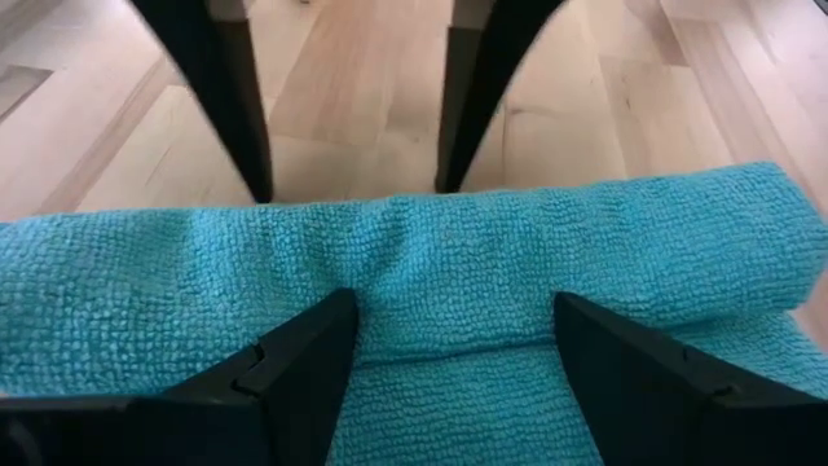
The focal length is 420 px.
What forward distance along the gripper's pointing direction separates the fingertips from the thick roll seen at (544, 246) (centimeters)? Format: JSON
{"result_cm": 0.6}

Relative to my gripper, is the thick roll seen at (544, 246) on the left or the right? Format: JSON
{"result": "right"}

